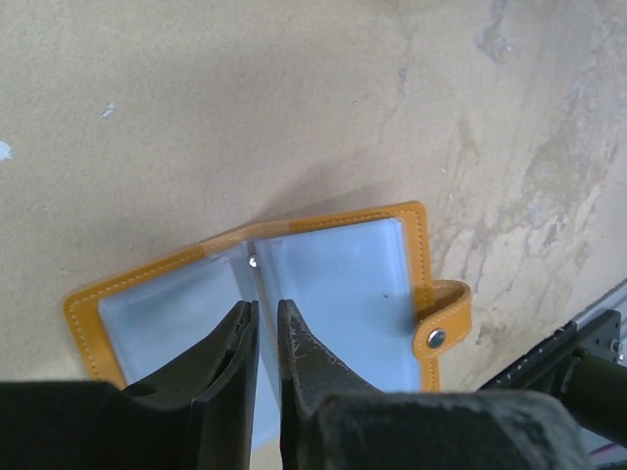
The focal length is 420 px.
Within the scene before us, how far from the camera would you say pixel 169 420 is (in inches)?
1.62

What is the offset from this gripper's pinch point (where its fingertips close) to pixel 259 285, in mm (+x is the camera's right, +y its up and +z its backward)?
(-8, 4, -39)

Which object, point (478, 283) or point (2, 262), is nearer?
point (2, 262)

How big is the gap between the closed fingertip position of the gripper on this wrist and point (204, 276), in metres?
0.040

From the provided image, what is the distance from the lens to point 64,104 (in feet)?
0.459

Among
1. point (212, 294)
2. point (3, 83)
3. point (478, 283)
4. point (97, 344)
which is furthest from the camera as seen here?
point (478, 283)

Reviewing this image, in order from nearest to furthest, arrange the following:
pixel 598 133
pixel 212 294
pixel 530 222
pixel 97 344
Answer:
pixel 97 344, pixel 212 294, pixel 530 222, pixel 598 133

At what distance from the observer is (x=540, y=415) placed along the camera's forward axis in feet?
0.106

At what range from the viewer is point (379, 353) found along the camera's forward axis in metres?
0.183

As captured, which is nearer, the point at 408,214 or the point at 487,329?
the point at 408,214

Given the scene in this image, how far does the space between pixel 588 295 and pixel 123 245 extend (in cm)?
42.8

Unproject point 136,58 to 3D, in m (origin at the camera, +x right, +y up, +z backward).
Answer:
(-0.065, 0.065, -0.151)

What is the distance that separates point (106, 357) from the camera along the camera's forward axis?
0.517 ft

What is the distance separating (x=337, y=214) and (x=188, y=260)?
66mm

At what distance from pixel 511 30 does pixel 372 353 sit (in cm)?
23.0

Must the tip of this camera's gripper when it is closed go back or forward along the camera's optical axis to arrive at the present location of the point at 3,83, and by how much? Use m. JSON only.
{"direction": "back", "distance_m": 0.018}

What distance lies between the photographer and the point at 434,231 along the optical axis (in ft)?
0.874

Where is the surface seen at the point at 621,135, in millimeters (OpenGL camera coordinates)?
(280, 91, -398)

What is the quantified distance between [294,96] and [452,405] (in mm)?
178

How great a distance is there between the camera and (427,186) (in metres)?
0.256

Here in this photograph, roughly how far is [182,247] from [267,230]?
39 millimetres

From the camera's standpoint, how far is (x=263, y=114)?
18.5 cm

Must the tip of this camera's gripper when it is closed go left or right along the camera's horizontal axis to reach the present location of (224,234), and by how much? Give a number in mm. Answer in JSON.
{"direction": "left", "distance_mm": 23}

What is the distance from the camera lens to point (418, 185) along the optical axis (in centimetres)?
25.1

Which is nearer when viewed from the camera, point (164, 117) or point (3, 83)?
point (3, 83)

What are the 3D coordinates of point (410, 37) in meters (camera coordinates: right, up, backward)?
(0.052, 0.105, -0.228)

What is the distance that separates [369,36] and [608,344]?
403 mm
